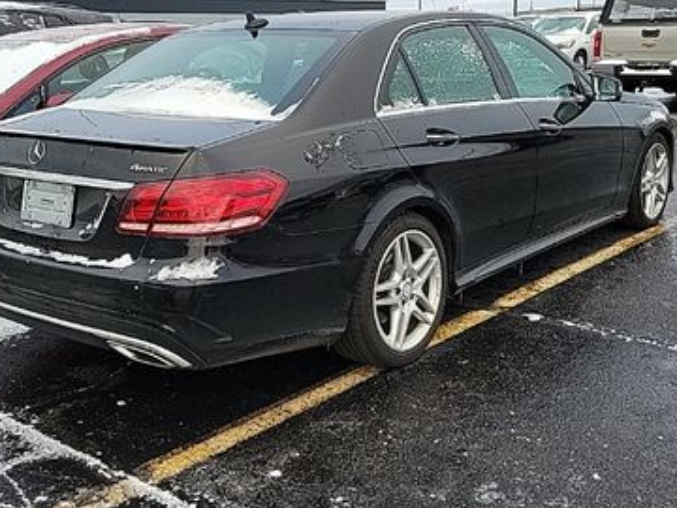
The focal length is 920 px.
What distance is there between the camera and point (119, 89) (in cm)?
414

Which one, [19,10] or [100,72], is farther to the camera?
[19,10]

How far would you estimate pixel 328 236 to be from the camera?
11.5ft

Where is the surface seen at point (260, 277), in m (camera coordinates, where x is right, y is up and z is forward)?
(-0.28, -0.08, 3.26)

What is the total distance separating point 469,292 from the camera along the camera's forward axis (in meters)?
5.10

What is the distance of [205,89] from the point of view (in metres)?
3.87

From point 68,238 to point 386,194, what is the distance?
4.14 feet

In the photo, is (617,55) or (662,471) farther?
(617,55)

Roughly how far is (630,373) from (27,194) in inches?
102

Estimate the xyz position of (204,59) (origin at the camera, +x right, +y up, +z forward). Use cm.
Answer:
(-62, 90, 422)

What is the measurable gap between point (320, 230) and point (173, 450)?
0.96 metres

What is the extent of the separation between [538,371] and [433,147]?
3.52ft

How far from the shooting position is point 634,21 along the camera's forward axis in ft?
44.9

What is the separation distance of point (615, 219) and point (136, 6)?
31.4 metres

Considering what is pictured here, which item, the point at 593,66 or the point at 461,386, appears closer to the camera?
the point at 461,386

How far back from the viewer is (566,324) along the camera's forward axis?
454cm

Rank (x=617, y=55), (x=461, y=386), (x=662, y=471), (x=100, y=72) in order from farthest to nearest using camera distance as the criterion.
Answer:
(x=617, y=55) → (x=100, y=72) → (x=461, y=386) → (x=662, y=471)

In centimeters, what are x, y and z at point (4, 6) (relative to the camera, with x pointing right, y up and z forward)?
(-259, 192, 709)

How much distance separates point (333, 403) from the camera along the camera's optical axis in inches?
145

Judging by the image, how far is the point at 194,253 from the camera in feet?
10.4

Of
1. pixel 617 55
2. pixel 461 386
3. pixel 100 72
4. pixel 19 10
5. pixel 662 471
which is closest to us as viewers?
pixel 662 471

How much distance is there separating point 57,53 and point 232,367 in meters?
2.63

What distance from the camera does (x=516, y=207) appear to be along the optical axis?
4616mm
